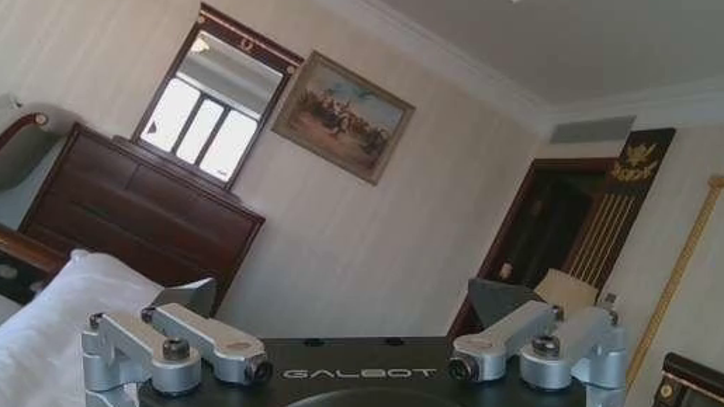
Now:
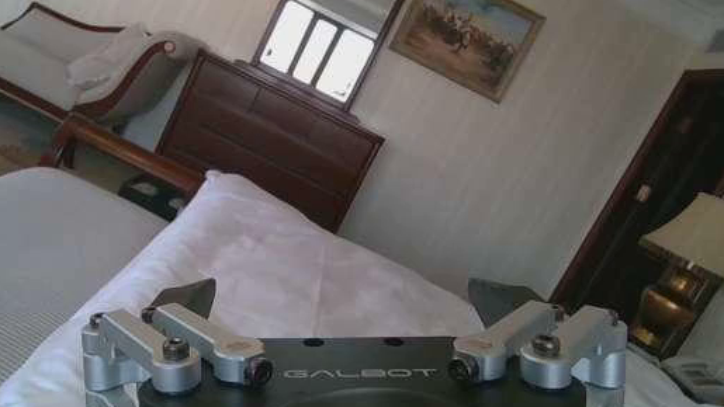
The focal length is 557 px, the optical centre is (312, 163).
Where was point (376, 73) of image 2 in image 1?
[257, 154]
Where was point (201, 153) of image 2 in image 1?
[69, 232]
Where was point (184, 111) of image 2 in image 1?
[54, 187]
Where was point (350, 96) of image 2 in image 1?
[232, 175]
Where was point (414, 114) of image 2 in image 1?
[295, 194]
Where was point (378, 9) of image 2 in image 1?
[262, 92]
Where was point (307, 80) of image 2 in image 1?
[190, 159]
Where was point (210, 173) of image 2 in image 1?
[75, 252]
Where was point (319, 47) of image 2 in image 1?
[205, 126]
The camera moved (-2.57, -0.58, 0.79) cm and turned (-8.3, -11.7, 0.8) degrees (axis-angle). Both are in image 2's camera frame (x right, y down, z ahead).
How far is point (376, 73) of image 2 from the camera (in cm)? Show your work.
Same point in image 1: (257, 154)
Lens distortion: small
Corrected for the turn = (257, 154) rotated by (8.3, 11.7, -0.8) degrees = (371, 72)
Shift in x = 371 - 376 = -5 px, too small to triangulate
Depth by eye: about 357.6 cm
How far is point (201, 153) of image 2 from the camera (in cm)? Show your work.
Same point in image 1: (69, 232)
Lens distortion: small
Corrected for the turn = (69, 232) rotated by (8.3, 11.7, -0.8) degrees = (197, 151)
Shift in x = 197 - 201 = -4 px, too small to triangulate
Depth by eye: about 317.9 cm
